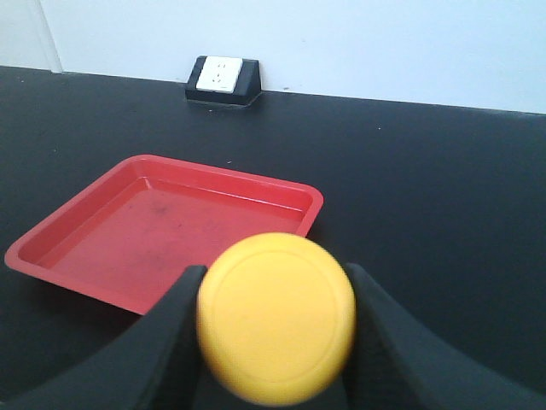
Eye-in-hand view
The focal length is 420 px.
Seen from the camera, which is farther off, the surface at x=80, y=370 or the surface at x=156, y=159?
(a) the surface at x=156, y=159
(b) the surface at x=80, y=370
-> a
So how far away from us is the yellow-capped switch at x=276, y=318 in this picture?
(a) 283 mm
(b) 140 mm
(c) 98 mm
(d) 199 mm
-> c
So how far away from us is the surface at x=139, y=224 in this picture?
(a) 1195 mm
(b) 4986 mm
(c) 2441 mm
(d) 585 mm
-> d
